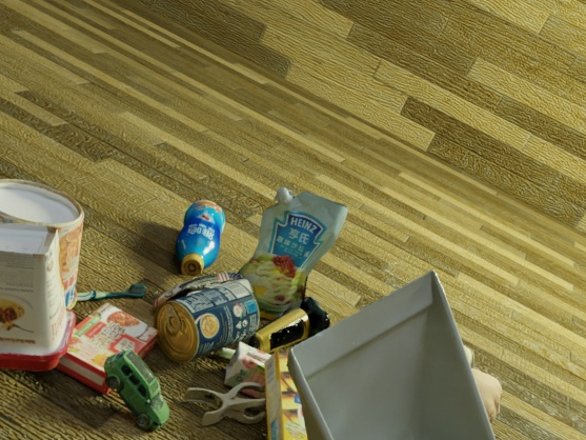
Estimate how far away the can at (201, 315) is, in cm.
116.6
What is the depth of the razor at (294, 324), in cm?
129.9
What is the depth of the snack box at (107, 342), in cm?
108.6
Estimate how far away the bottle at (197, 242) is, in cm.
142.9
